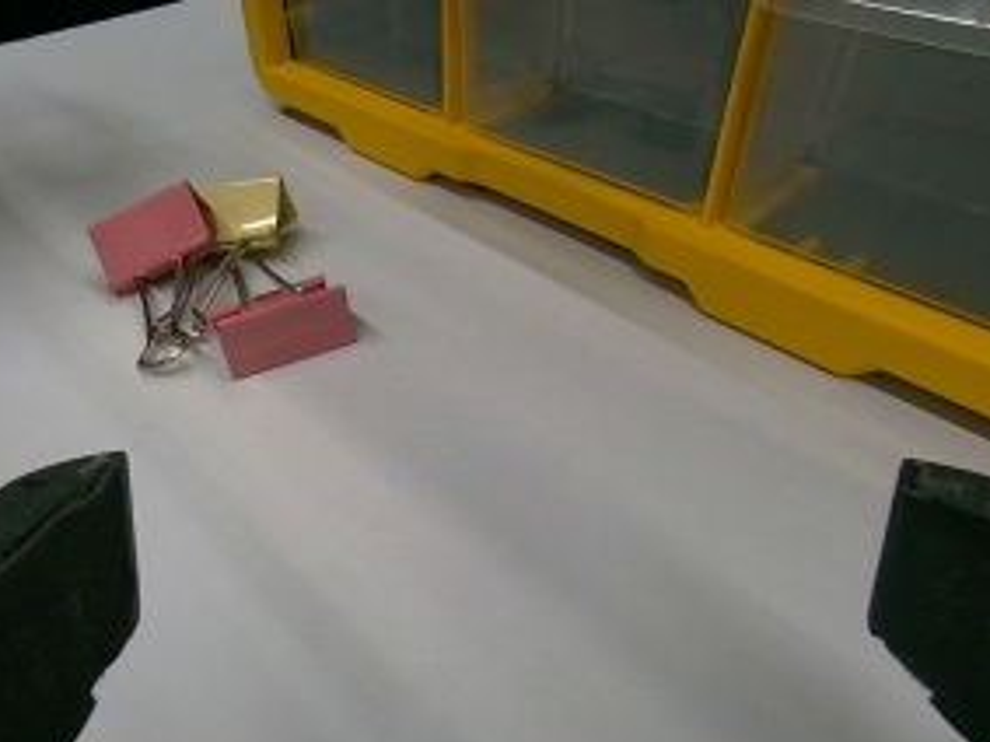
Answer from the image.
Operator: Tell me the width of the pink clip at column 152, row 236 in the real world.
A: 4.0 cm
B: 2.8 cm
Robot: B: 2.8 cm
Operator: The pink clip at column 152, row 236 — real length?
A: 5.7 cm
B: 4.0 cm
Robot: B: 4.0 cm
Operator: Ranking the yellow organizer and the pink clip at column 152, row 236 by distance from the camera, which comes out farther?
A: the pink clip
B: the yellow organizer
Robot: A: the pink clip
